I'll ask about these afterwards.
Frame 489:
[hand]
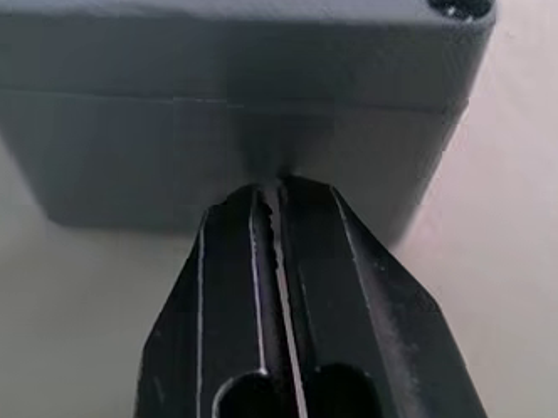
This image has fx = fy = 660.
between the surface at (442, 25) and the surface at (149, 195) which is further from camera The surface at (149, 195), by depth.
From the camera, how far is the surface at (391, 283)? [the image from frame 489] The surface at (391, 283) sits about 8.0 centimetres away.
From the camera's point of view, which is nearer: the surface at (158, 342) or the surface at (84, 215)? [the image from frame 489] The surface at (158, 342) is nearer the lens.
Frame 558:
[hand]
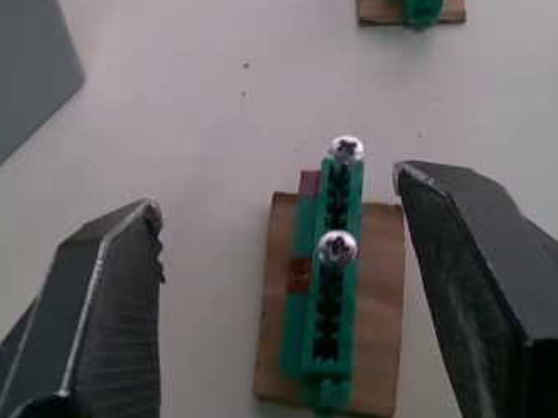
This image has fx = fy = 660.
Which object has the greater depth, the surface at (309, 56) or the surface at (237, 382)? The surface at (309, 56).
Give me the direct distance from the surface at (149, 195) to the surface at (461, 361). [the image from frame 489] Around 5.6 centimetres.
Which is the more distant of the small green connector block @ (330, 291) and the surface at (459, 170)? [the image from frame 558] The farther one is the small green connector block @ (330, 291).
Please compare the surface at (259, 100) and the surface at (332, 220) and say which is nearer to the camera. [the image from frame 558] The surface at (332, 220), by the look of it.
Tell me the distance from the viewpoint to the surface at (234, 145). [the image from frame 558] It's about 15.1 centimetres away.
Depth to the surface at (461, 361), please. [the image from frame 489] The camera is 6.9 centimetres from the surface at (461, 361).
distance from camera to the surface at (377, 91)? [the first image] Roughly 8.1 centimetres from the viewpoint.
